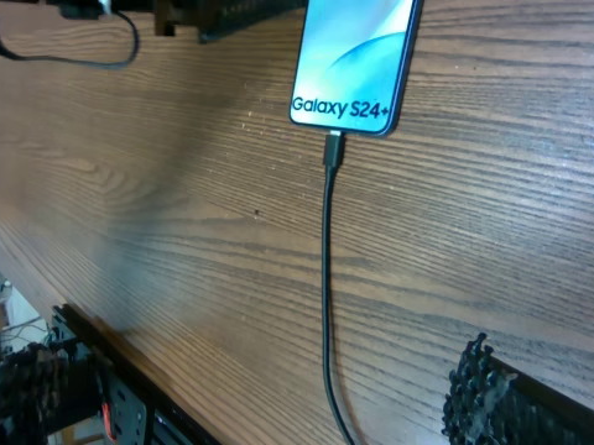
(1) Tool tip moves 30cm along its heading. Still short of the phone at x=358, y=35 afterwards?
Solution: no
(2) How much should the hand move in the plane at right angles to the fingers to point right at the phone, in centimetres? Use signs: + is right and up.
Solution: (+5.6, +7.3)
